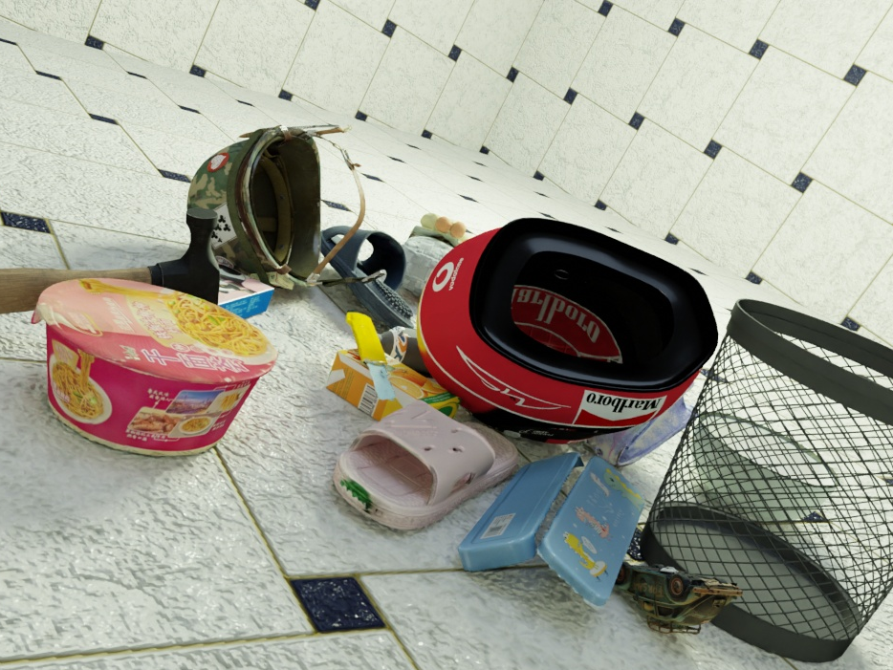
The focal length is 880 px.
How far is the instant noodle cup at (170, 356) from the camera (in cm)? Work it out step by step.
Edges: (45, 364), (274, 364)
Physical size ≈ 17.7 cm
Size in pixels = 274 − 45 = 229 px
Distance = focal length × physical size ÷ size in pixels = 880 × 17.7 ÷ 229 = 68.0 cm
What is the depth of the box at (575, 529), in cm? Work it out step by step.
Edges: (460, 543), (613, 586)
Physical size ≈ 12.8 cm
Size in pixels = √((613 − 460)² + (586 − 543)²) = 159 px
Distance = focal length × physical size ÷ size in pixels = 880 × 12.8 ÷ 159 = 70.8 cm
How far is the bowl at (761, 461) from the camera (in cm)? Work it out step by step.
Edges: (691, 442), (835, 486)
Physical size ≈ 16.3 cm
Size in pixels = √((835 − 691)² + (486 − 442)²) = 151 px
Distance = focal length × physical size ÷ size in pixels = 880 × 16.3 ÷ 151 = 95.0 cm
